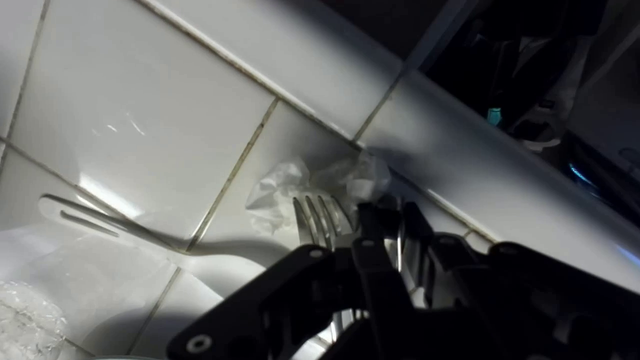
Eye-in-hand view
the spot at (392, 126) z distance from camera	16.2 centimetres.
viewer distance to the spot at (57, 35)	17.3 centimetres.
farther object (the spot at (144, 178) | the spot at (280, 261))	The spot at (144, 178).
measured depth of the spot at (146, 127)	18.2 centimetres.
the spot at (333, 42) camera distance	15.6 centimetres.
